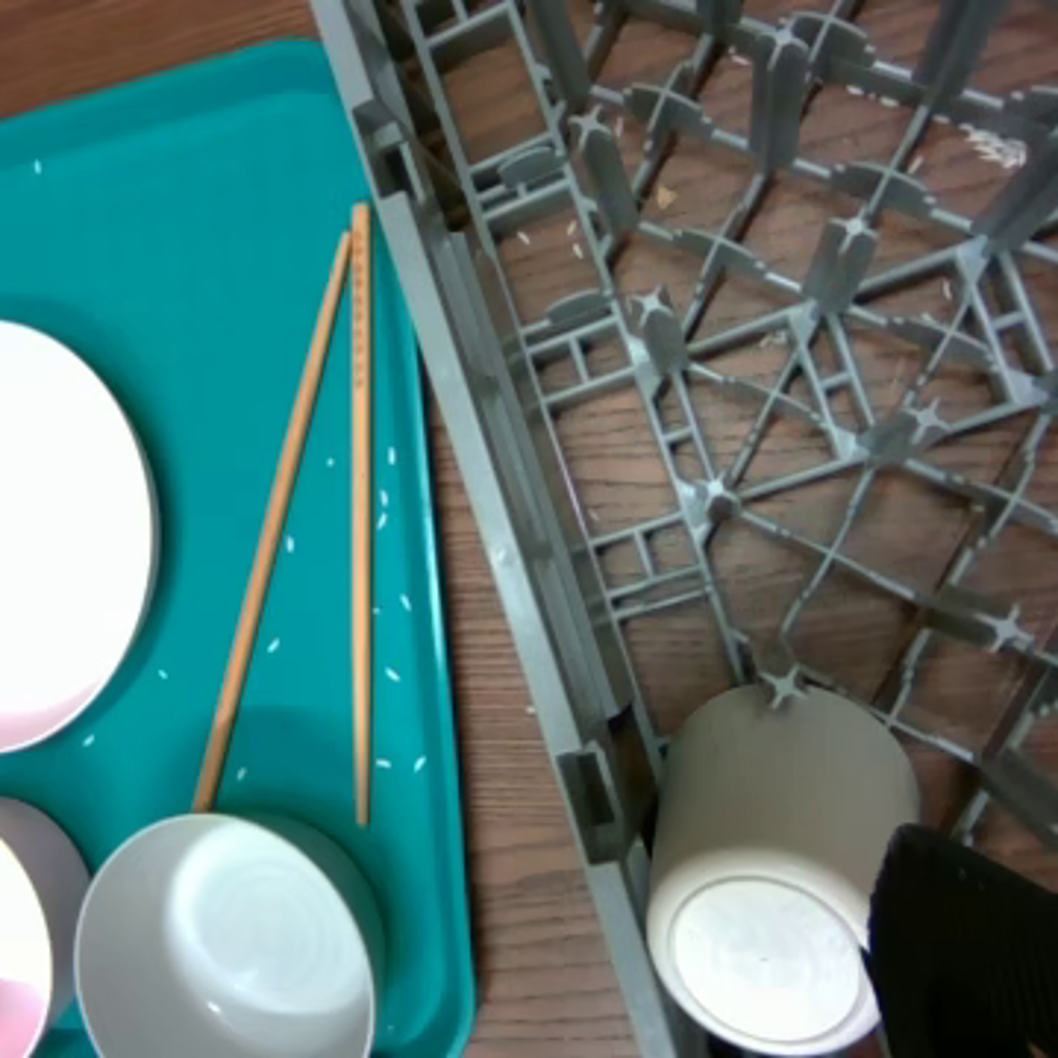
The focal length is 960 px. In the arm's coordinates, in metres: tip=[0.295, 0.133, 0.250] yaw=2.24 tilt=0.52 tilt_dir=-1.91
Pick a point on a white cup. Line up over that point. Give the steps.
White cup: pixel (780, 897)
Spot straight below the gripper: (629, 631)
Offset right in the picture ~ 0.044 m
Offset up in the picture ~ -0.050 m
Picture right, in the arm's axes = (cos(yaw), sin(yaw)) = (cos(2.24), sin(2.24)) = (-0.620, 0.784)
Picture up, in the arm's axes = (-sin(yaw), cos(yaw)) = (-0.784, -0.620)
Move = offset right * picture right + offset up * picture up = 0.044 * (-0.620, 0.784) + (-0.050) * (-0.784, -0.620) = (0.012, 0.065) m
Goal = tip + move = (0.295, 0.133) + (0.012, 0.065) = (0.307, 0.198) m
Distance to move = sqrt(0.012**2 + 0.065**2) = 0.066 m
Lined up before the move (within 0.02 m)? 0.066 >= 0.02, so no
